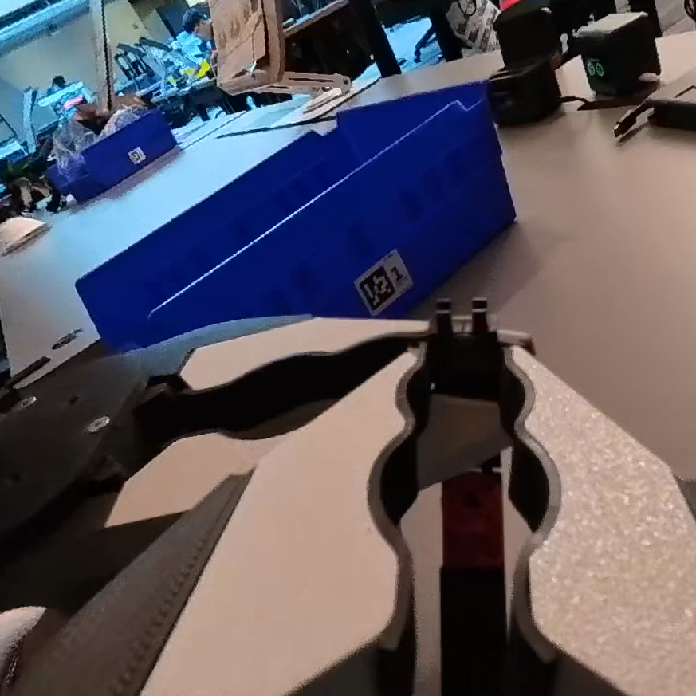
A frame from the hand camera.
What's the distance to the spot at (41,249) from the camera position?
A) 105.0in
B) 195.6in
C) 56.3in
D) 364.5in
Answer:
C
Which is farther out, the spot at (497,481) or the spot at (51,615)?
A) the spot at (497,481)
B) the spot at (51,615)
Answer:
B
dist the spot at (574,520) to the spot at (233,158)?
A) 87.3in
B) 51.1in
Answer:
B
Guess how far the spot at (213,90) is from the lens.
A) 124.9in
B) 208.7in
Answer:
B
